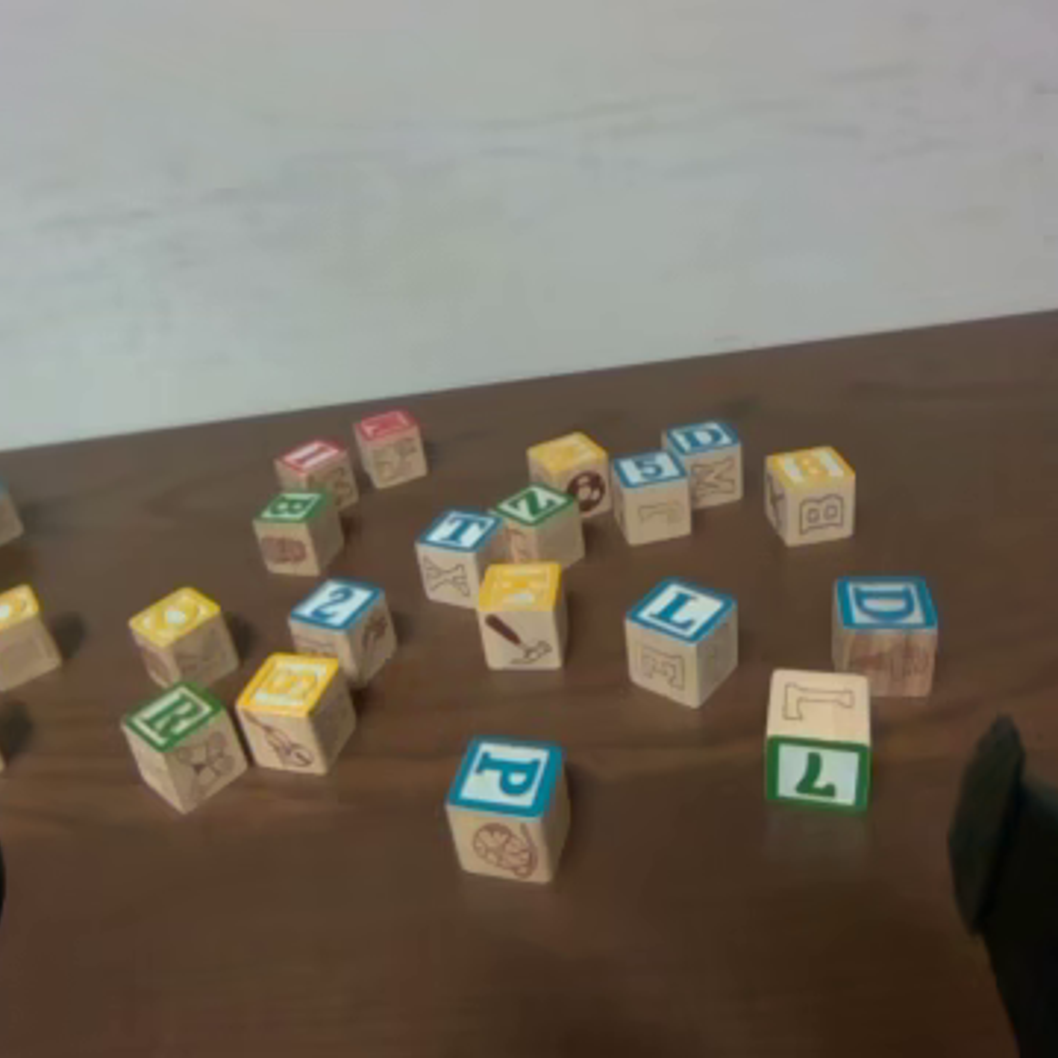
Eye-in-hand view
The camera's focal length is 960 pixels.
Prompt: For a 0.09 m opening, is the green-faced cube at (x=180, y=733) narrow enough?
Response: yes

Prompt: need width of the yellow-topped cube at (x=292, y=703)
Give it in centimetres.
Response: 4.1 cm

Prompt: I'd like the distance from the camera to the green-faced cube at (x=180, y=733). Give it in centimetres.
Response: 32.9 cm

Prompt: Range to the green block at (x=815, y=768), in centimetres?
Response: 29.0 cm

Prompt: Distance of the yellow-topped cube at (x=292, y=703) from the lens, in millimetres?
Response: 334 mm

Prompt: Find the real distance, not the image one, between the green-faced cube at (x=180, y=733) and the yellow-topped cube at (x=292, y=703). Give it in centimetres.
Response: 3.9 cm

